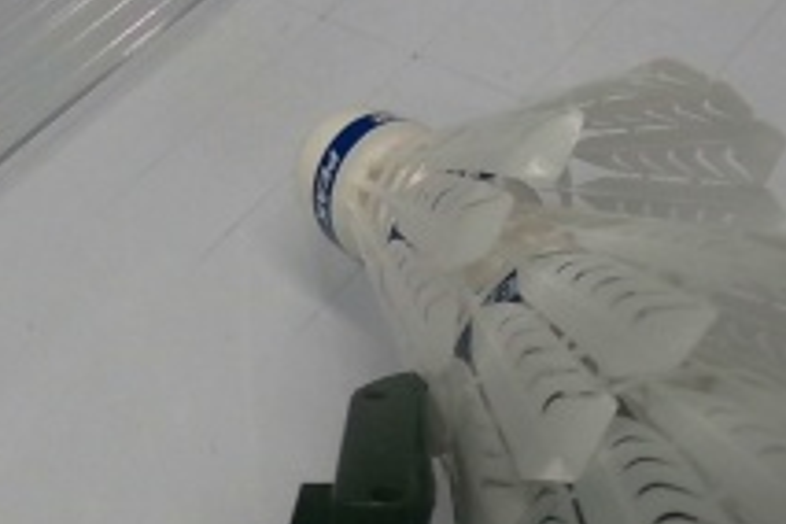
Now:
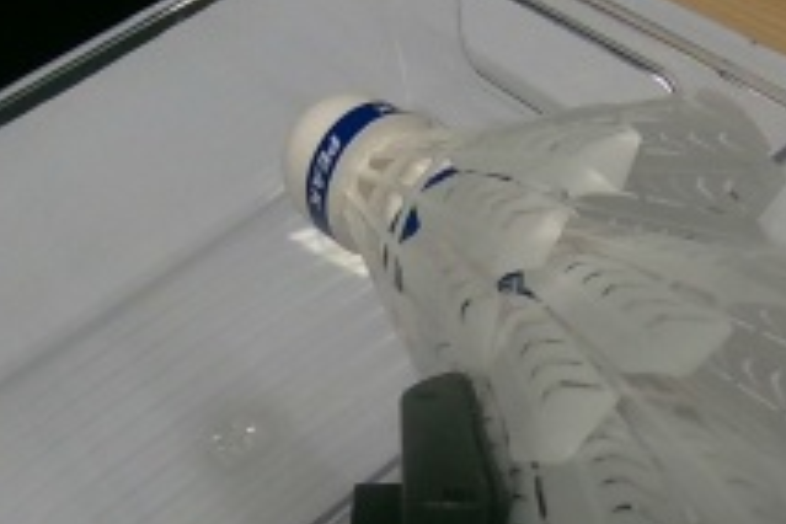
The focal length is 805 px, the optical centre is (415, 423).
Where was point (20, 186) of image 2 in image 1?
out of view
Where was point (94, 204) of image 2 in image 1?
out of view
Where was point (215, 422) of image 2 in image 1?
out of view
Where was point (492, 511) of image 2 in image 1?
on the gripper
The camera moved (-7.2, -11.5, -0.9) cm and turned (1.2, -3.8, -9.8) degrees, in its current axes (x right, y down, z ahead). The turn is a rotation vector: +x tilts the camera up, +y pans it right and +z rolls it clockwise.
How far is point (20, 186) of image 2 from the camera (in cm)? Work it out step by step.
Same point in image 1: out of view, so can't triangulate
Depth by eye ≈ 30.9 cm
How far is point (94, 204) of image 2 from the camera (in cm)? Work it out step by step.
Same point in image 1: out of view, so can't triangulate
Depth by eye ≈ 29.7 cm
